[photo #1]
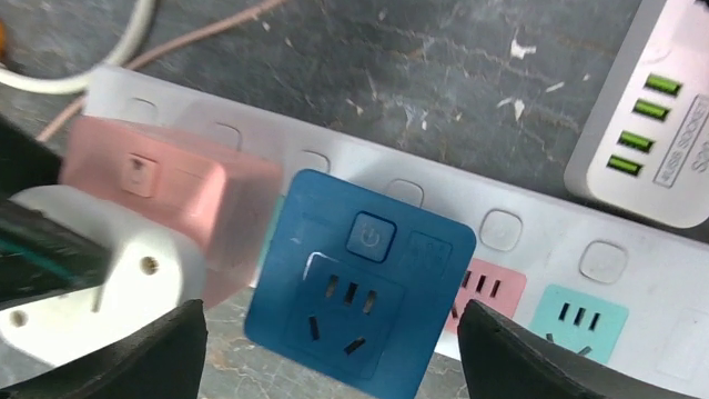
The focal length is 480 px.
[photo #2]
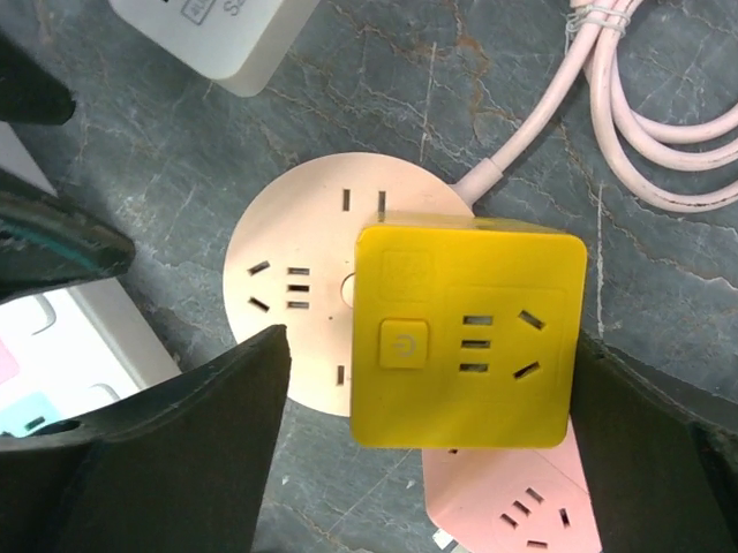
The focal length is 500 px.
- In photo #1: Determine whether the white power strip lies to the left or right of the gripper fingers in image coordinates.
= right
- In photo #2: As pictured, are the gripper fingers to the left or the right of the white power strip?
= right
